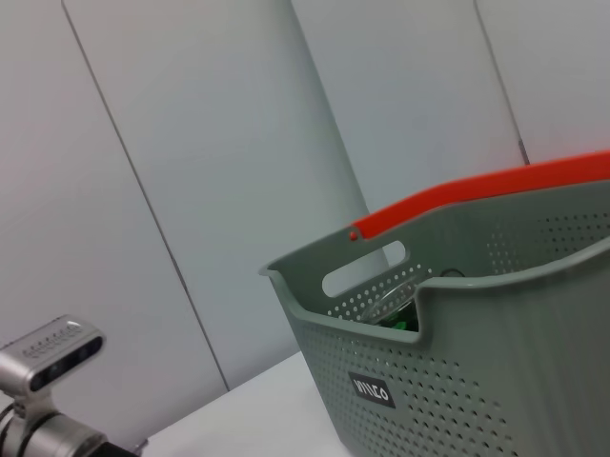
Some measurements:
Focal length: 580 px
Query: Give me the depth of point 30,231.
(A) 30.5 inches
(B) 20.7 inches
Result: (A) 30.5 inches
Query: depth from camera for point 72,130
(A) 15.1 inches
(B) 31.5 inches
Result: (B) 31.5 inches
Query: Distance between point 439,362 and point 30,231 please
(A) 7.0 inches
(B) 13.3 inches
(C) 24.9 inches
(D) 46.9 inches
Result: (C) 24.9 inches
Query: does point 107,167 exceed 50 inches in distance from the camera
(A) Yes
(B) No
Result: (B) No
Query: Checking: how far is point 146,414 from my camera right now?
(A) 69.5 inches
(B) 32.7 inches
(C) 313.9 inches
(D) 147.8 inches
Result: (B) 32.7 inches
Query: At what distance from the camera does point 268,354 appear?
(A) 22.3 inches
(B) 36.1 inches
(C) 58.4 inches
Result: (B) 36.1 inches
